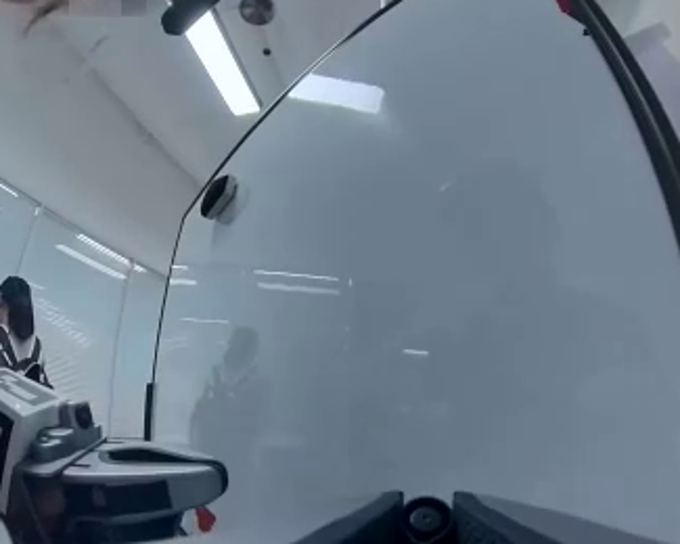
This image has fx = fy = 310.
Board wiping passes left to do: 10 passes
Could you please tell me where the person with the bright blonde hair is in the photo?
The person at the left edge has dark hair, not blonde.

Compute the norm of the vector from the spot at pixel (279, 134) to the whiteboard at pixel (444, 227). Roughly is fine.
19 inches.

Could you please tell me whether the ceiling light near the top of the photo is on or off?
The ceiling light is on.

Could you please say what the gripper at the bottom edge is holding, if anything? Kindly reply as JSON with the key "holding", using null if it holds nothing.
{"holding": null}

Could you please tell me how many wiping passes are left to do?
10 passes

